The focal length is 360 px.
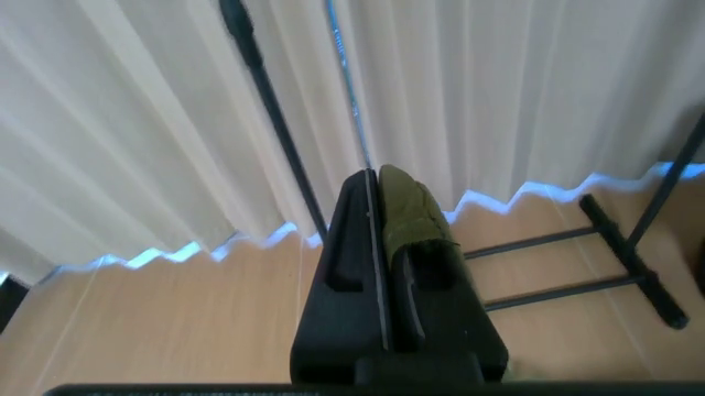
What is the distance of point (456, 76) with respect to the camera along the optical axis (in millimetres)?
814

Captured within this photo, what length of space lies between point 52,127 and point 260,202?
537mm

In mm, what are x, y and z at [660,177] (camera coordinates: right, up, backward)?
(910, 48, -1043)

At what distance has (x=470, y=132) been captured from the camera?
0.948 meters

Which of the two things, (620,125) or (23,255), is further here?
(23,255)

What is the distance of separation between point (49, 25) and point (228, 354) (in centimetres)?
87.5

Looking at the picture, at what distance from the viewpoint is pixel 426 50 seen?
744 millimetres

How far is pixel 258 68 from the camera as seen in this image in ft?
1.567

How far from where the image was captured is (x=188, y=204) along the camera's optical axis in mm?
1093

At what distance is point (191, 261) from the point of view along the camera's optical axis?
4.156ft

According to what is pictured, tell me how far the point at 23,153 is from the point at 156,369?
2.247 feet

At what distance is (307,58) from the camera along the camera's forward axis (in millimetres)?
770

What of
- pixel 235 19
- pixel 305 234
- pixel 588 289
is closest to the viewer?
pixel 235 19

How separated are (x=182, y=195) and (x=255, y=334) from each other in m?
0.462

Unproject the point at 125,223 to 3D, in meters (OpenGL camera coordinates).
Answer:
(-0.734, -0.097, -1.179)

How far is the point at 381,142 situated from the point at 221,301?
709mm

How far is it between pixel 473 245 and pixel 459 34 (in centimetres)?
58.9

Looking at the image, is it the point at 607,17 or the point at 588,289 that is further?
the point at 588,289

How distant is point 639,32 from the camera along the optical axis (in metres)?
0.728

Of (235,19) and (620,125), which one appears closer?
(235,19)

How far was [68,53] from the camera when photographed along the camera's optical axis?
736 millimetres

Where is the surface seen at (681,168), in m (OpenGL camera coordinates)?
(0.650, 0.049, -0.699)

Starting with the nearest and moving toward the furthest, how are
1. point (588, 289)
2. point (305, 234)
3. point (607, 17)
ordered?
point (607, 17), point (588, 289), point (305, 234)
